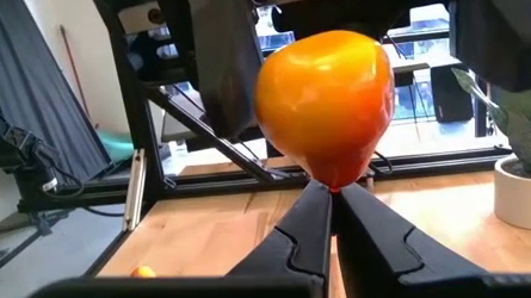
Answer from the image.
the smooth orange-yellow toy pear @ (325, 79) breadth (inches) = 1.2
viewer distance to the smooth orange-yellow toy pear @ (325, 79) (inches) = 2.9
